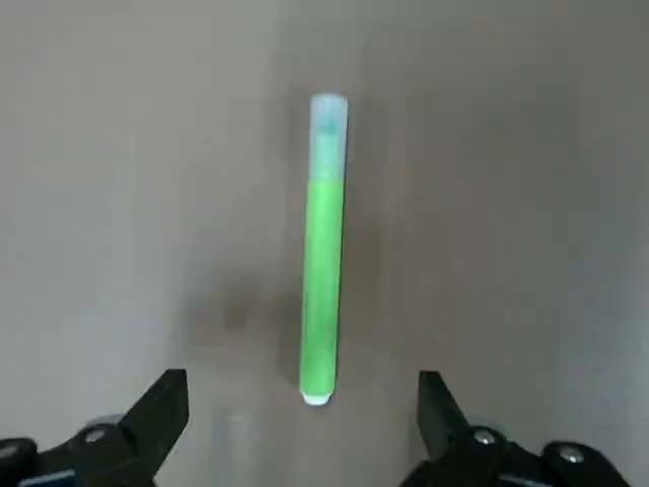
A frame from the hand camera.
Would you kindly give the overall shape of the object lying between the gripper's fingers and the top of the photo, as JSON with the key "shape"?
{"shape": "long, thin cylinder"}
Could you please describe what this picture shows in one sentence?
A bright green pen or marker with a translucent pale cap lies on a plain greyish surface, with two black gripper fingers at the bottom of the view.
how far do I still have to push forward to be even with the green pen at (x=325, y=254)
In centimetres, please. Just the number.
2.0
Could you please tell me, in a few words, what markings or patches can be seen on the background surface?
Soft, blurry darker patches
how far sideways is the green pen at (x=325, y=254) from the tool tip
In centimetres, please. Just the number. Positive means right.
0.7
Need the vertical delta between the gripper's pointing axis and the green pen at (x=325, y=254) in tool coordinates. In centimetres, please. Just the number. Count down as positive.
-4.6
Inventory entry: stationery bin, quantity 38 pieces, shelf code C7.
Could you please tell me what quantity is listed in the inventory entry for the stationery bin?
The listed quantity is 38 pieces.
